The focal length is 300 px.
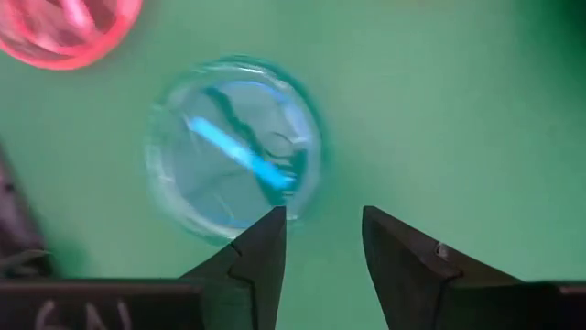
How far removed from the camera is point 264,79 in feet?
0.814

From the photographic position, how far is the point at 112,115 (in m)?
0.272

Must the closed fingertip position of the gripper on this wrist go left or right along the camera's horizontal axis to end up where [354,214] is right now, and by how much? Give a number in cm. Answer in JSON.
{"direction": "right", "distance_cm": 3.8}

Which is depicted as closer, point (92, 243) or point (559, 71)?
point (559, 71)

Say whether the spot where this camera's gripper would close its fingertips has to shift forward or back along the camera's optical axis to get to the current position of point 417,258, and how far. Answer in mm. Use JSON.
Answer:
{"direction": "back", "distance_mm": 41}

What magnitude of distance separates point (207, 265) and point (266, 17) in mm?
232

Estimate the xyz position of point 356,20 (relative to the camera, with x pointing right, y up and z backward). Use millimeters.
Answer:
(49, 117, -235)

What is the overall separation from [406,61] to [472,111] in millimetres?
62

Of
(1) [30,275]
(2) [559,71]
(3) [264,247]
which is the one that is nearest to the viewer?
(3) [264,247]

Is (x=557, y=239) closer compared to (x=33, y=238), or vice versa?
(x=557, y=239)

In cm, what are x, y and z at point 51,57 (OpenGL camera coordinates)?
(-22.1, 10.0, -26.9)

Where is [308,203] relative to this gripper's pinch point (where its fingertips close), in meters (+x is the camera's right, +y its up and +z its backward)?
(0.001, -0.011, -0.139)

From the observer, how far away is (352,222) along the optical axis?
0.243 meters

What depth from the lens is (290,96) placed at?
9.67 inches

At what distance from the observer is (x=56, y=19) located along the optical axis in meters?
0.272

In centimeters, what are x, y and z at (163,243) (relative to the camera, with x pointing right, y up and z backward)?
(-11.9, -6.8, -27.0)

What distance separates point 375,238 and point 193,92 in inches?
8.63

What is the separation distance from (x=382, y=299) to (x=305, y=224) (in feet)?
0.527

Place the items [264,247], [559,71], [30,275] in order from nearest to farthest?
[264,247], [559,71], [30,275]

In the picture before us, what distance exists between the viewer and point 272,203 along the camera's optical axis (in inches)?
9.94

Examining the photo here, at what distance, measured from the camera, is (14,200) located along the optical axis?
28.5 centimetres

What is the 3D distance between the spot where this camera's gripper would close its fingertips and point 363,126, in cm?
14.6

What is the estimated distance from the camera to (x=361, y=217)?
242mm

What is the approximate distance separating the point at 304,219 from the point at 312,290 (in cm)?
6.0

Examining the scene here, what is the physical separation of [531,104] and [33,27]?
1.405 ft

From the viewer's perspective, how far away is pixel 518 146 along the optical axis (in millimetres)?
222

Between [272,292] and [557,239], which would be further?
[557,239]
